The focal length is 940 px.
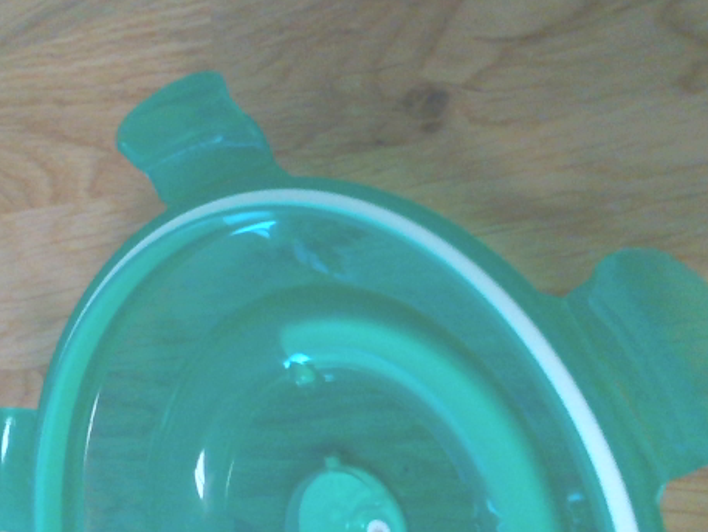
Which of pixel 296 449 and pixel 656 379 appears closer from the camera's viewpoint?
pixel 656 379

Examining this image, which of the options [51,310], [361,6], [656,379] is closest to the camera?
[656,379]

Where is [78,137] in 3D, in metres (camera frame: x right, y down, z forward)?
(-0.082, -0.038, 0.278)

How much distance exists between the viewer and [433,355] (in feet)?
0.65

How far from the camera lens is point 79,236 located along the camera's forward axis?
0.912ft

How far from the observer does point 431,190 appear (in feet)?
0.67

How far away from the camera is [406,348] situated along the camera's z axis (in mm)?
200

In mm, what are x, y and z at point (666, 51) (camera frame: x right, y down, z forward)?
(57, -39, 178)

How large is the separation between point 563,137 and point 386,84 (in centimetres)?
4.4

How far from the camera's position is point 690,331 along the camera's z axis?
174 mm

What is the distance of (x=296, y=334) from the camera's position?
21.7 centimetres

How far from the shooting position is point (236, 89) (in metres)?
0.24

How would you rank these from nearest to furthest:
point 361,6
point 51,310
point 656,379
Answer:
point 656,379 < point 361,6 < point 51,310

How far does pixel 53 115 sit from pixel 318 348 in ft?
0.42

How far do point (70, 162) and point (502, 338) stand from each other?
0.508ft

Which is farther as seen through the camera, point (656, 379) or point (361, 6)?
point (361, 6)

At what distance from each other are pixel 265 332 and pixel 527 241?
0.07 m

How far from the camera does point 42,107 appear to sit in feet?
0.95

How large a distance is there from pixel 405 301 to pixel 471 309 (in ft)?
0.05

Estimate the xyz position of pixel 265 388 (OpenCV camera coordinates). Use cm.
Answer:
(-2.2, 3.0, 22.8)

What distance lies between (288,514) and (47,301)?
0.11m

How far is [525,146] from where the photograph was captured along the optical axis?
19.3 cm
